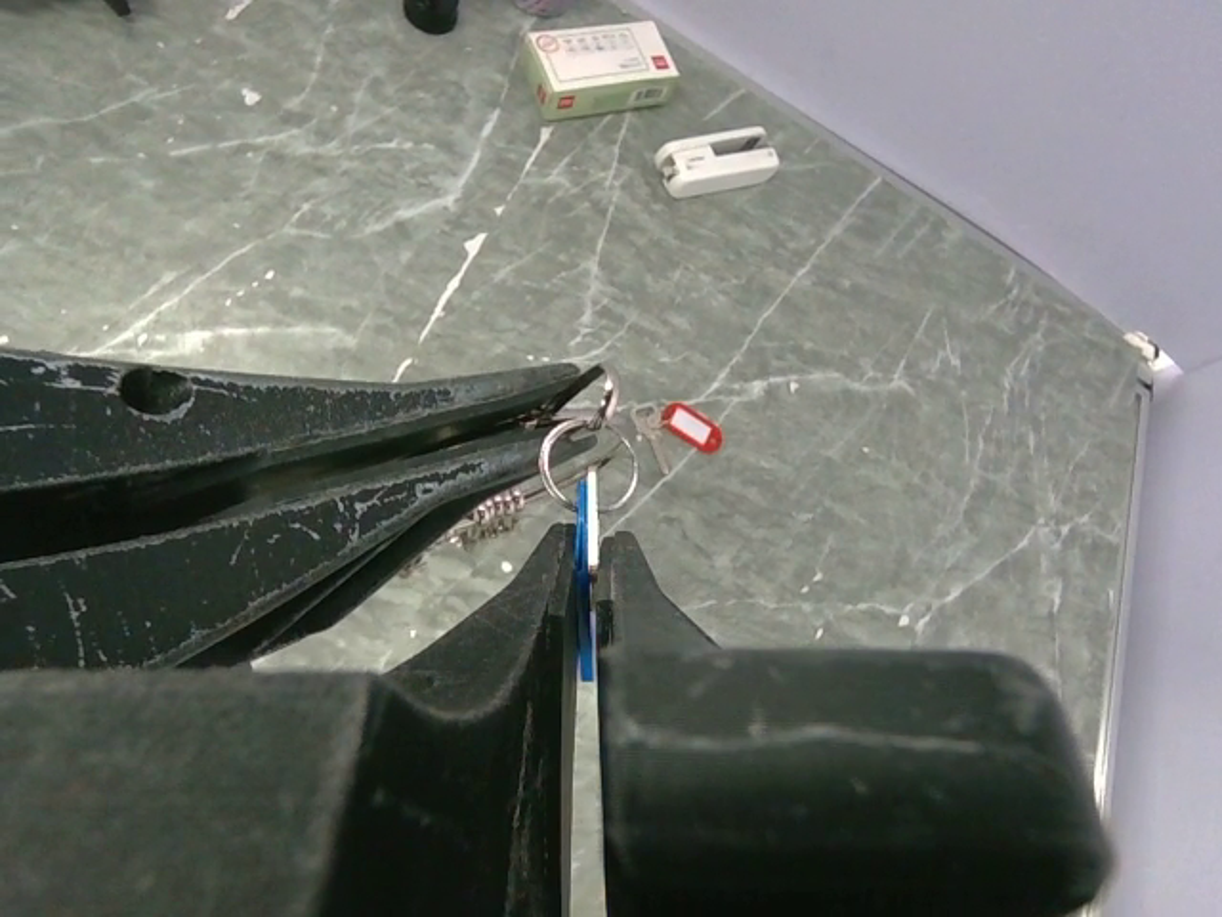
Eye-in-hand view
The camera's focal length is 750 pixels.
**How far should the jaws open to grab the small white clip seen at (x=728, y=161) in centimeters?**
approximately 4.4 cm

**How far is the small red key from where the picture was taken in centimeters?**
approximately 53.9 cm

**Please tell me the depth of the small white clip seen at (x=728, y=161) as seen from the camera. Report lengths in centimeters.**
approximately 59.7 cm

